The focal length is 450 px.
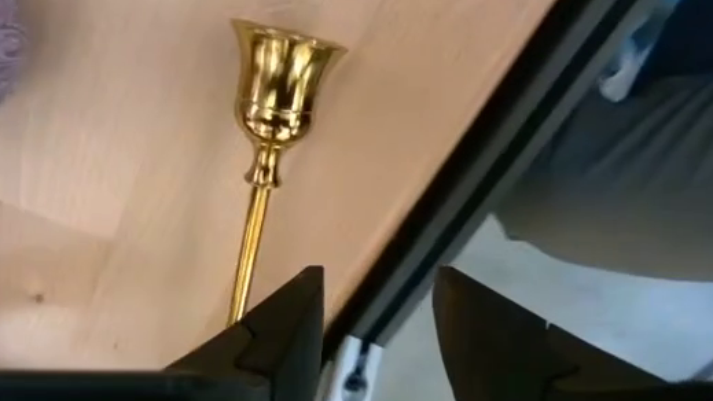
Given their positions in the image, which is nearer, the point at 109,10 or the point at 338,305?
the point at 109,10

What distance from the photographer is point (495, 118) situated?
0.167 m

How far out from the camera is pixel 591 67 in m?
0.157

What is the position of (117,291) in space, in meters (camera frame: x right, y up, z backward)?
(-0.099, -0.038, -0.178)

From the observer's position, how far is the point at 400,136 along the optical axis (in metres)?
0.164

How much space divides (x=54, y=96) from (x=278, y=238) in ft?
0.298

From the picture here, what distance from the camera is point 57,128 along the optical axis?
5.70 inches

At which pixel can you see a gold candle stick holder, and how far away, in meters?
[264,162], 0.144 meters

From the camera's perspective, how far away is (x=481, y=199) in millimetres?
178

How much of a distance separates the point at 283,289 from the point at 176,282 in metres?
0.109

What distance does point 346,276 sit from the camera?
19.1 cm

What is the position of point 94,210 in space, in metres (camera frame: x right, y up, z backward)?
(-0.098, -0.004, -0.160)

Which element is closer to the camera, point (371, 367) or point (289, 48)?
point (289, 48)

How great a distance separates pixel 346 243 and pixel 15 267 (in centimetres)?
13.1

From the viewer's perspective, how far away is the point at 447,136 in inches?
6.55

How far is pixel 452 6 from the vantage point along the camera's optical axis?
5.70 inches

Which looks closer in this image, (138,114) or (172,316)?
(138,114)

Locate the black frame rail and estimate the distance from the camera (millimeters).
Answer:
(496, 135), 168 millimeters
